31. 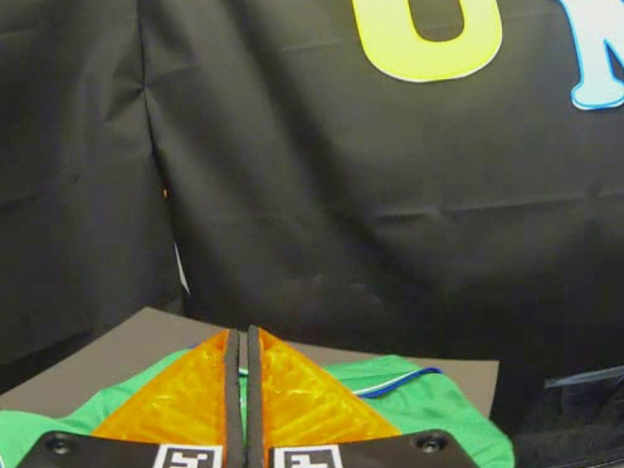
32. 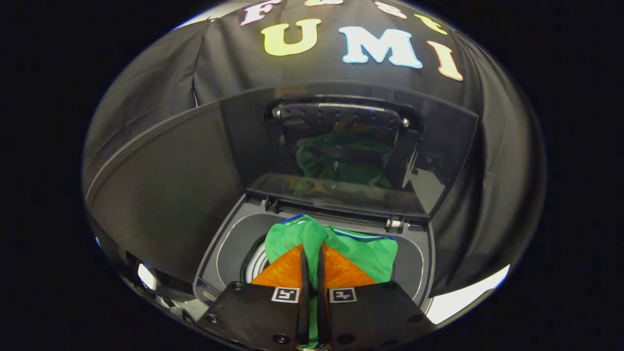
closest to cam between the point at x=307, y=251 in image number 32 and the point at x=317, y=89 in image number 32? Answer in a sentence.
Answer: In the depth comparison of the point at x=307, y=251 in image number 32 and the point at x=317, y=89 in image number 32, the closer one is the point at x=307, y=251 in image number 32.
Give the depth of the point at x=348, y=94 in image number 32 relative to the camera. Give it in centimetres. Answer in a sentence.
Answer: The camera sees the point at x=348, y=94 in image number 32 at a depth of 15.9cm.
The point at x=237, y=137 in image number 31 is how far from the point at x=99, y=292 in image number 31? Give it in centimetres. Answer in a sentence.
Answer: The point at x=99, y=292 in image number 31 and the point at x=237, y=137 in image number 31 sit about 50.0cm from each other.
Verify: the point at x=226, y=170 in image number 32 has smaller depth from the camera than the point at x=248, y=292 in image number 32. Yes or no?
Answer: no
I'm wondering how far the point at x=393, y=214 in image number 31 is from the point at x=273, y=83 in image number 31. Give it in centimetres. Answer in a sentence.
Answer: The Euclidean distance from the point at x=273, y=83 in image number 31 to the point at x=393, y=214 in image number 31 measures 40.5cm.
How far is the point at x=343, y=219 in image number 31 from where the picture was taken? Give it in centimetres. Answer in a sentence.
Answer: The estimated depth of the point at x=343, y=219 in image number 31 from the camera is 89.6cm.
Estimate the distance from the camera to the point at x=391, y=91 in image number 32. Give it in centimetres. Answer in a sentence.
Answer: The camera sees the point at x=391, y=91 in image number 32 at a depth of 14.0cm.
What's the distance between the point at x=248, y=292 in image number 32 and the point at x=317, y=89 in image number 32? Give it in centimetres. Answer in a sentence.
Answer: The point at x=248, y=292 in image number 32 and the point at x=317, y=89 in image number 32 sit about 22.3cm from each other.
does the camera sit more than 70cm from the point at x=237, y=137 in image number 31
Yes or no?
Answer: yes
